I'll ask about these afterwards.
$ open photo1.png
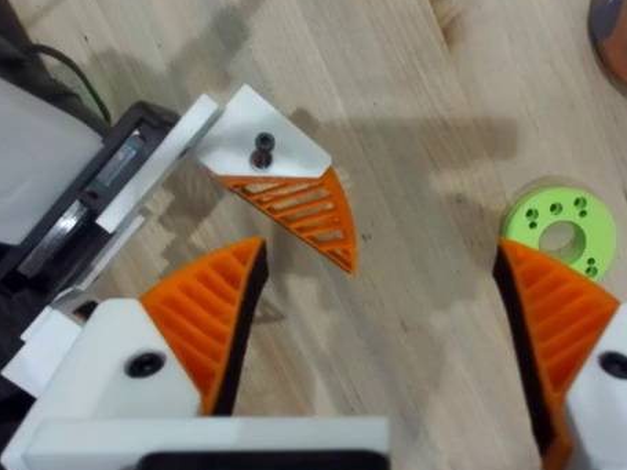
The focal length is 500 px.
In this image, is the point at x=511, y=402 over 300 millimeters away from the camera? Yes.
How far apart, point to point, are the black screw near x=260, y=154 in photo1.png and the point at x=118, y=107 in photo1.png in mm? 221
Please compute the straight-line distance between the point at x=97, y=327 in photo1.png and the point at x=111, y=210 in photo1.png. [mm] 95
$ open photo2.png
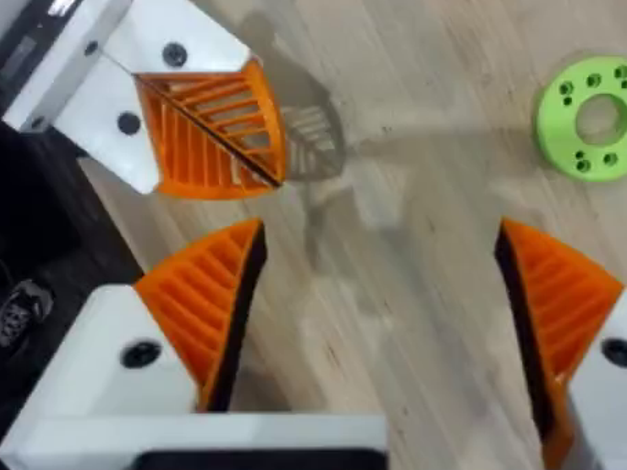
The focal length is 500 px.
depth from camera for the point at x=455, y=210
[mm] 383
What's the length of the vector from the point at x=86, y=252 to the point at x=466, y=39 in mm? 1215
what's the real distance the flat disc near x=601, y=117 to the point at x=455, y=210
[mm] 125
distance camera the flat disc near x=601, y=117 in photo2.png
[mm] 346
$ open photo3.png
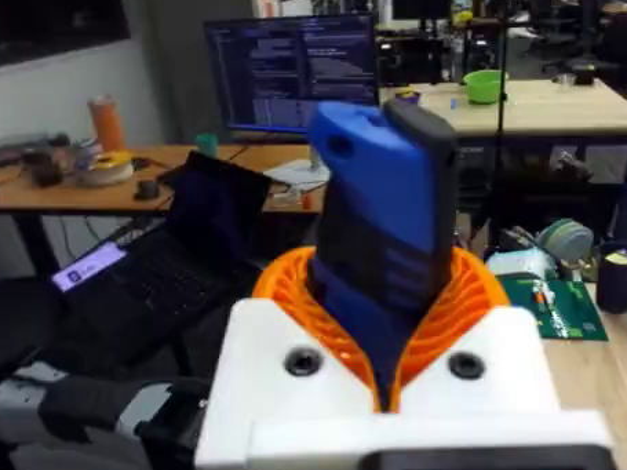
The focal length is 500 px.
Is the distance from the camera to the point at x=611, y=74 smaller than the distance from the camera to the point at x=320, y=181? No.
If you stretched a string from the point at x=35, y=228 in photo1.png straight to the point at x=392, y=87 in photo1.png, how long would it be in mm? 258
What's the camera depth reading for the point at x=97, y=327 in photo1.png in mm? 135
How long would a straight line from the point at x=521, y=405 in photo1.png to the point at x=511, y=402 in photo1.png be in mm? 9
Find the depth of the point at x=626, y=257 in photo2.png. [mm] 363
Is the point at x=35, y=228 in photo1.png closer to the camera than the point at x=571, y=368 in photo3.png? Yes.
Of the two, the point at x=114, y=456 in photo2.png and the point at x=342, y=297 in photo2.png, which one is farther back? point at x=342, y=297 in photo2.png
